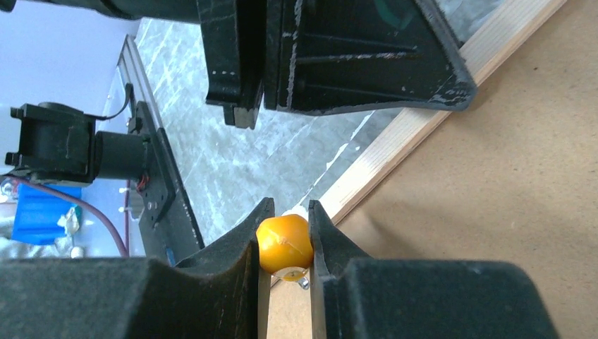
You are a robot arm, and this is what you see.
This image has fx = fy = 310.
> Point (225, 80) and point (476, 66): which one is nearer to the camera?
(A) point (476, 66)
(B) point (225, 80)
B
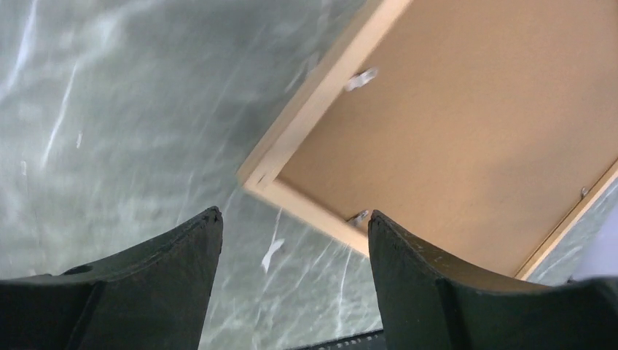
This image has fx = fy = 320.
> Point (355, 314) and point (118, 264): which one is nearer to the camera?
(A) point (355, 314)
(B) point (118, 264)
B
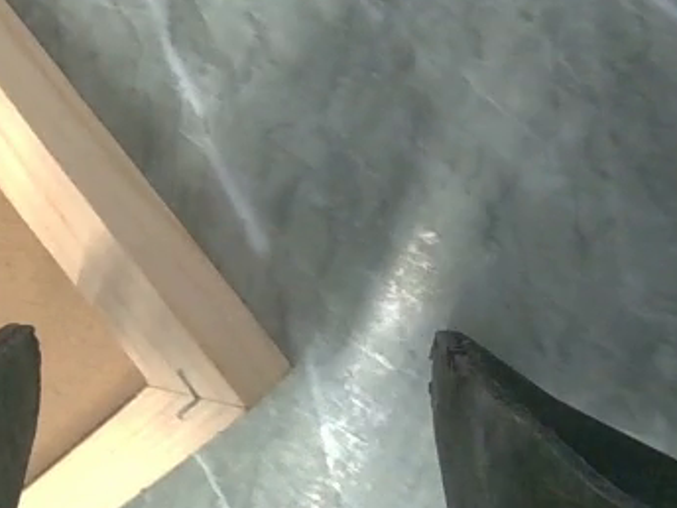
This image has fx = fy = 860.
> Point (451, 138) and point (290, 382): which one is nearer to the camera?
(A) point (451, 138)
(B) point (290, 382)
A
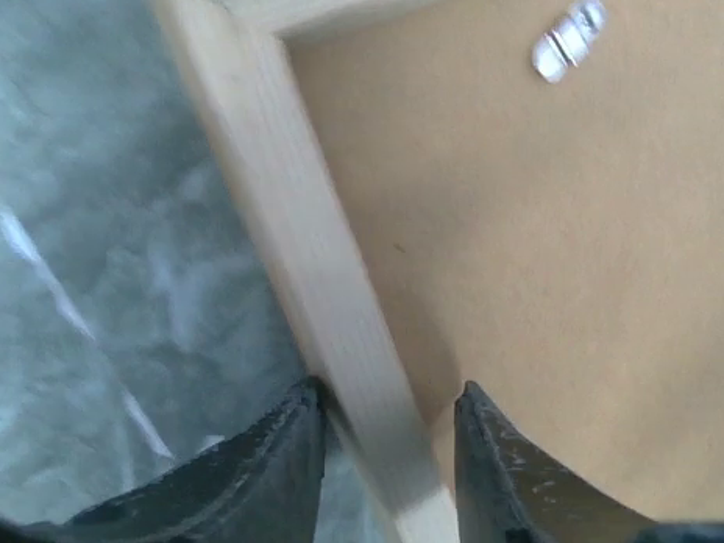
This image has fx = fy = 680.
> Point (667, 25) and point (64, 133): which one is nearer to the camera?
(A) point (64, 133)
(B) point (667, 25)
A
